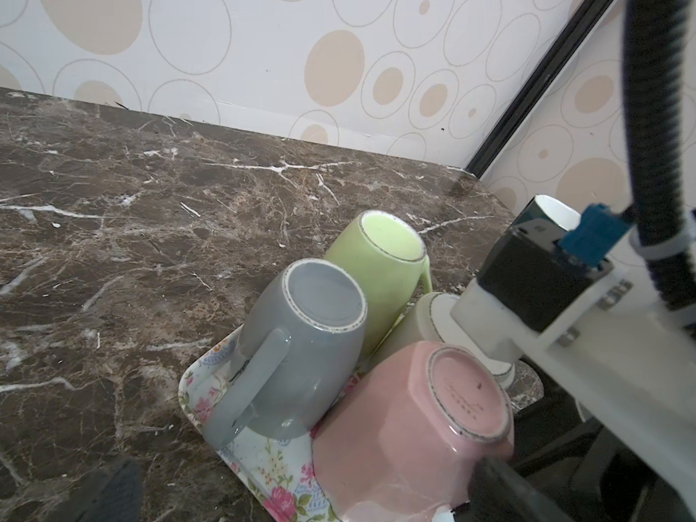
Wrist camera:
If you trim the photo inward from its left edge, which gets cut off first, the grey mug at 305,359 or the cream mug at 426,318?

The grey mug

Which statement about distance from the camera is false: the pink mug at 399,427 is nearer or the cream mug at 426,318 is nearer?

The cream mug is nearer

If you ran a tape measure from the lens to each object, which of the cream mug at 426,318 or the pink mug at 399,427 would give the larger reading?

The cream mug

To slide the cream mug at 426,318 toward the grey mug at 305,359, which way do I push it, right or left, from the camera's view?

Left

